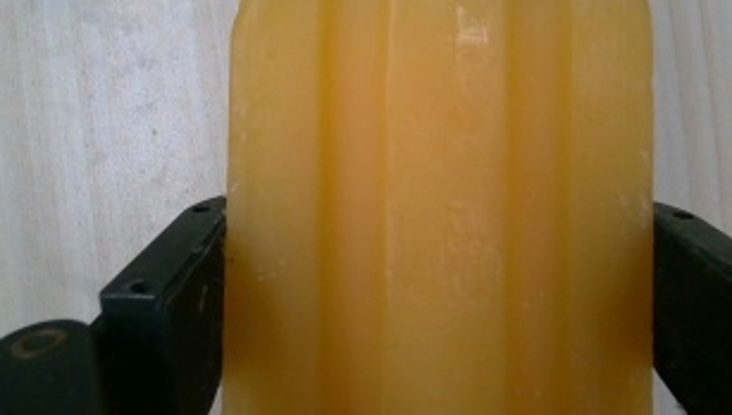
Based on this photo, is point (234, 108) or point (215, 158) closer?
point (234, 108)

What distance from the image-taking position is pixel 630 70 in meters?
0.078

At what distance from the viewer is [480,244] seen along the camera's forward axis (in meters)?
0.077

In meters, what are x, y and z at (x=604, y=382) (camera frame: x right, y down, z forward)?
(0.036, 0.027, 0.079)

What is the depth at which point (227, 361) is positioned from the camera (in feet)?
0.268

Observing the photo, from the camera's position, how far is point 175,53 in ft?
0.553

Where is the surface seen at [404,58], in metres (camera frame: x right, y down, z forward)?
(0.006, -0.022, 0.077)

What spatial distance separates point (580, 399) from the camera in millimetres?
79

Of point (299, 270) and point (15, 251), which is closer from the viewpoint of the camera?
point (299, 270)

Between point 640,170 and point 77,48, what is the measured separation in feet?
0.556

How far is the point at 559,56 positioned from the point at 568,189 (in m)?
0.021

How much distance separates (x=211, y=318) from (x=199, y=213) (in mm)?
20

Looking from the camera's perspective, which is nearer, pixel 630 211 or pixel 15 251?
pixel 630 211

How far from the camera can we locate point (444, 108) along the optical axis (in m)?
0.077

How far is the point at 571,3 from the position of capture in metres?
0.078

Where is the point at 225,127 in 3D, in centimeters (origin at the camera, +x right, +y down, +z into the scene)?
(-4.6, -2.6, 16.9)

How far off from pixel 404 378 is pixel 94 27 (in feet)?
0.510

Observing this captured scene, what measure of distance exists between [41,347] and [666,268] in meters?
0.088

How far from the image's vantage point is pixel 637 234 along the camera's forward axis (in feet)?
0.260

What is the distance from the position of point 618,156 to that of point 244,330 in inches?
2.50

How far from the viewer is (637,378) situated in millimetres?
80
